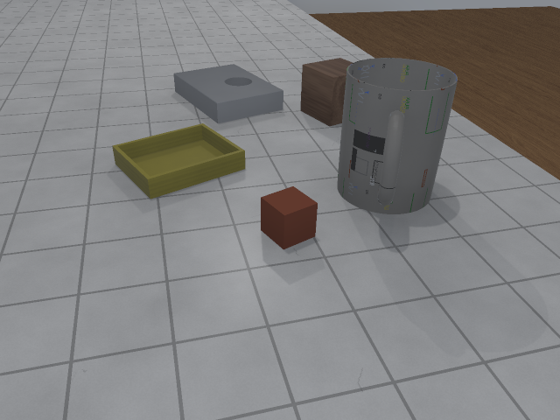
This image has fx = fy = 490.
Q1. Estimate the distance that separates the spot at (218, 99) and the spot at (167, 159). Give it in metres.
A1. about 0.103 m

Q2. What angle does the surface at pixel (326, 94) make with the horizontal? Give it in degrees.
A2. about 90 degrees

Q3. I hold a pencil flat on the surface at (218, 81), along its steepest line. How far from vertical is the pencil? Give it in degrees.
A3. about 90 degrees

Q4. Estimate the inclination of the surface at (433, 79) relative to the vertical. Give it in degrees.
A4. about 0 degrees

